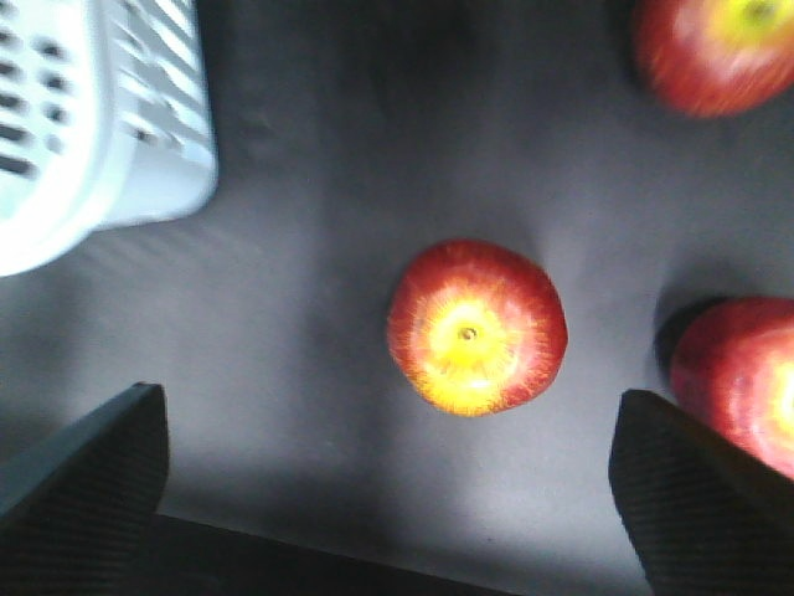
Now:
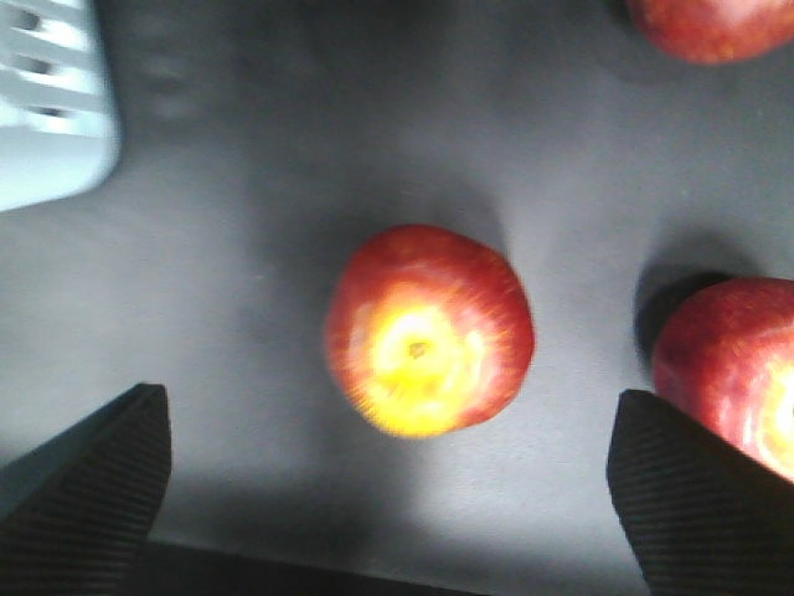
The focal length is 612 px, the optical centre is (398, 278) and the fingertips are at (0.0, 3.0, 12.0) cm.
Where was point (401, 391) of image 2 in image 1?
[453, 368]
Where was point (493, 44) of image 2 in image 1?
[528, 103]
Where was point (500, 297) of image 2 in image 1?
[537, 291]
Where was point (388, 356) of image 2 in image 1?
[444, 338]
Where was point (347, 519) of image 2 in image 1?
[391, 513]
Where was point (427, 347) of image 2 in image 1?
[476, 331]
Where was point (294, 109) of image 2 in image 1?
[363, 152]
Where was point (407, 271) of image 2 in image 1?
[459, 269]
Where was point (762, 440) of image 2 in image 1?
[767, 424]
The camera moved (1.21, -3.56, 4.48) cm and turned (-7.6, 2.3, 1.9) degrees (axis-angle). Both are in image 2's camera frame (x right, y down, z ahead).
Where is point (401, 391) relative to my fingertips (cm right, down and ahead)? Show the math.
In image 1: (453, 368)
Lens distortion: small
Corrected for the turn = (453, 368) rotated by (7.6, -2.3, -1.9) degrees = (429, 285)
Parallax in y = 285 - 391 = -106 px
Pixels from centre = 285 - 278 = 7 px
Depth = (focal length × move down - pixels from centre × move ahead) / parallax = (612 × (-3.56) - 7 × 4.48) / (-106) = (-2178.72 - 31.36) / (-106) = -2210.08 / (-106) = 20.8 cm
Right of the camera = (x - centre x) × depth / focal length = (401 - 398) × 20.8 / 612 = 0.1 cm
Down from the camera = (y - centre y) × depth / focal length = (391 - 278) × 20.8 / 612 = 3.8 cm
From the fingertips = (right, down, depth) - fingertips = (0.1, 3.8, 20.8) - (0.0, 3.0, 12.0) = (0.1, 0.8, 8.8) cm
Between the fingers? no
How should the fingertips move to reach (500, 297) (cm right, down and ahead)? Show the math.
In image 1: (537, 291)
Lens distortion: small
Corrected for the turn = (537, 291) rotated by (7.6, -2.3, -1.9) degrees = (511, 206)
Parallax in y = 206 - 297 = -91 px
Pixels from centre = 206 - 278 = -72 px
Depth = (focal length × move down - pixels from centre × move ahead) / parallax = (612 × (-3.56) - (-72) × 4.48) / (-91) = (-2178.72 - (-322.56)) / (-91) = -1856.16 / (-91) = 20.4 cm
Right of the camera = (x - centre x) × depth / focal length = (500 - 398) × 20.4 / 612 = 3.4 cm
Down from the camera = (y - centre y) × depth / focal length = (297 - 278) × 20.4 / 612 = 0.6 cm
From the fingertips = (right, down, depth) - fingertips = (3.4, 0.6, 20.4) - (0.0, 3.0, 12.0) = (3.4, -2.4, 8.4) cm
Between the fingers? no
